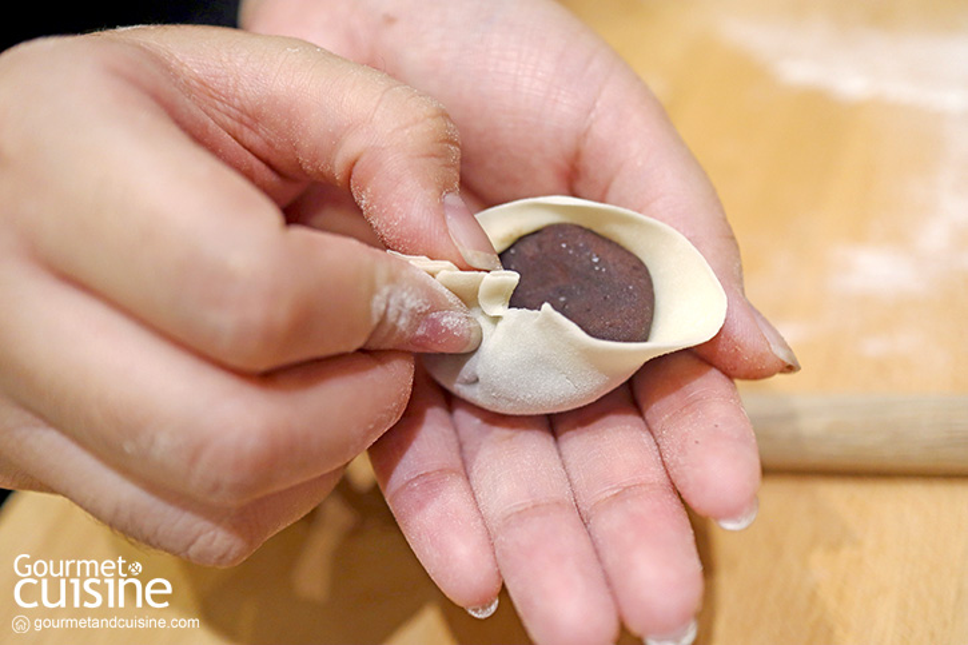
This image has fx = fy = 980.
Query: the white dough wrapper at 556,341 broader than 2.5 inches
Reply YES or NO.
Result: NO.
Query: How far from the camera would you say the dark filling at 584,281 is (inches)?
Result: 8.7 inches.
